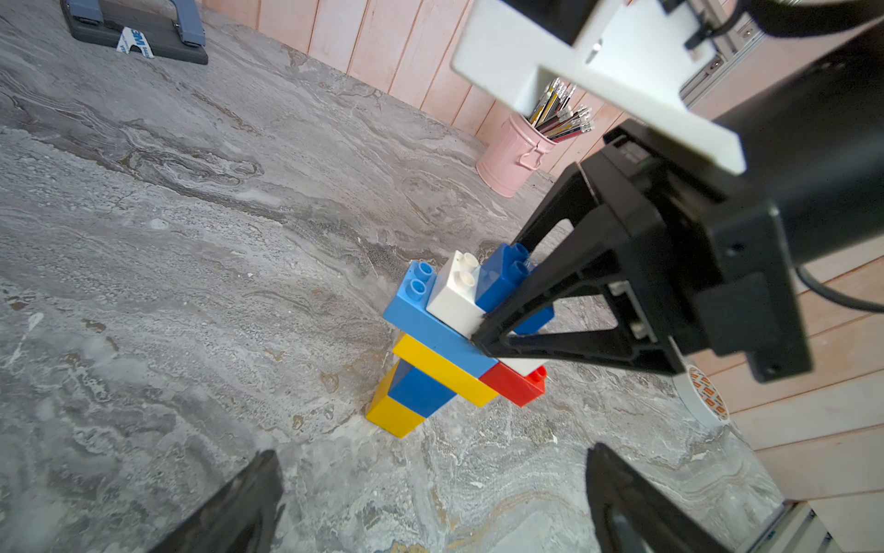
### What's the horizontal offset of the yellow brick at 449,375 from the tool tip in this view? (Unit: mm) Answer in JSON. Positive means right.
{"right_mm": 8}

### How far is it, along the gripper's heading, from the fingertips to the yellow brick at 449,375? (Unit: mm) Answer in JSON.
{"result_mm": 63}

